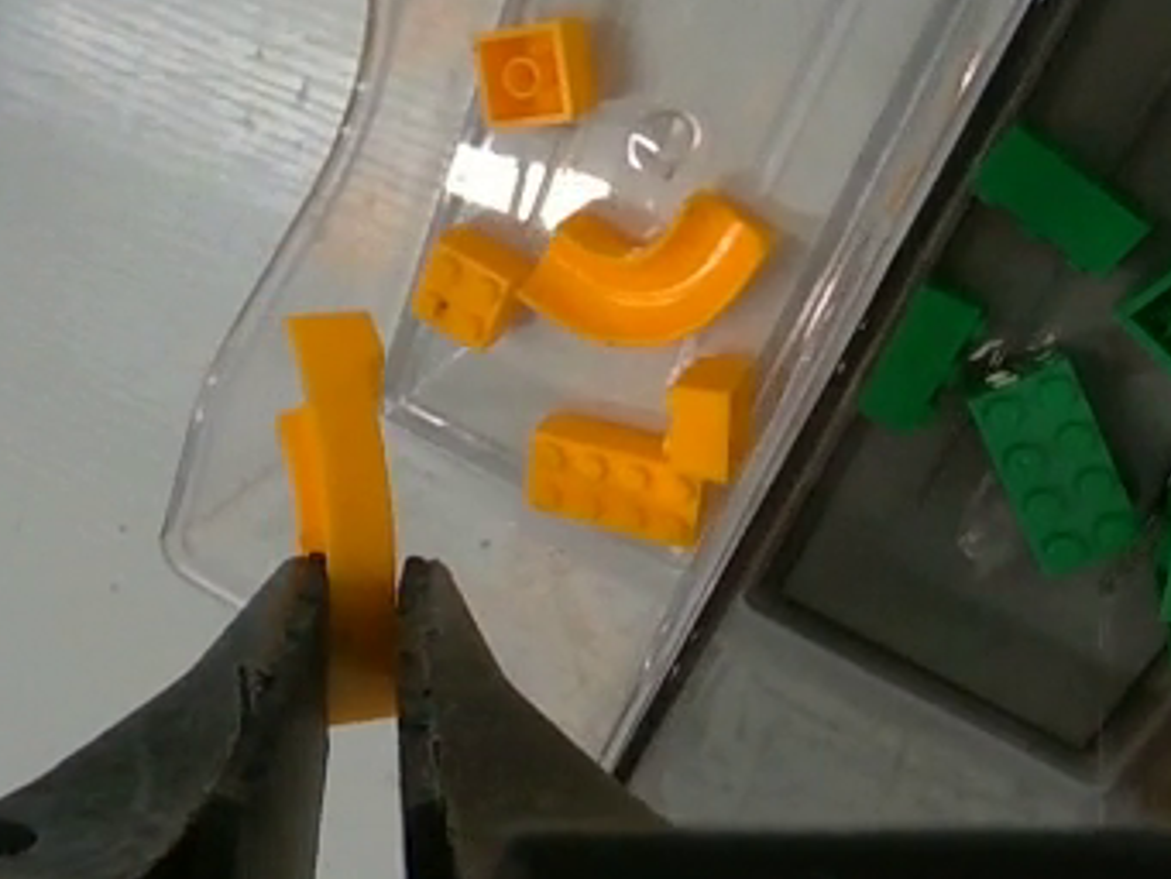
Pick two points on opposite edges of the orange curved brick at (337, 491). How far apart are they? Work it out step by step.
Actual span ≈ 4.4 cm
Edges: (324, 313), (354, 721)
Span in the image = √((354 − 324)² + (721 − 313)²) = 409 px
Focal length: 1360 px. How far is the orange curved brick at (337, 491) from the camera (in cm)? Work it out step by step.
Distance = focal length × actual span / span in the image = 1360 × 4.4 / 409 = 14.6 cm
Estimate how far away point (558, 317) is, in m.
0.235
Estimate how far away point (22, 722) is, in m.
0.359
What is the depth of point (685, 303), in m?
0.222
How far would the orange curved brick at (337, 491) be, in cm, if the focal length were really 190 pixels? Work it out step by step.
Distance = focal length × actual span / span in the image = 190 × 4.4 / 409 = 2.0 cm
